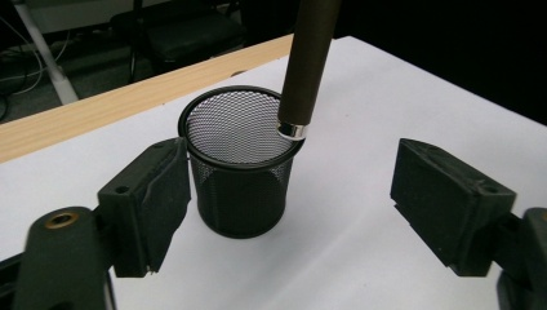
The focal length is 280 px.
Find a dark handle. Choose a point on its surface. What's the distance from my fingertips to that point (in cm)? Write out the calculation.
Where the fingertips would meet: pixel (298, 160), depth ≈ 11.2 cm
Dark handle: pixel (318, 13), depth ≈ 12.0 cm
Ahead = object depth − fingertip depth = 12.0 − 11.2 = 0.8 cm
Right of the fingertips ≈ 0.9 cm
Down from the fingertips ≈ -6.3 cm
Total distance = √(ahead² + right² + down²) = √(0.8² + 0.9² + (-6.3)²) = 6.4 cm
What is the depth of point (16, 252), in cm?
21.9
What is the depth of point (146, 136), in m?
0.32
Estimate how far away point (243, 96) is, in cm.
23.1
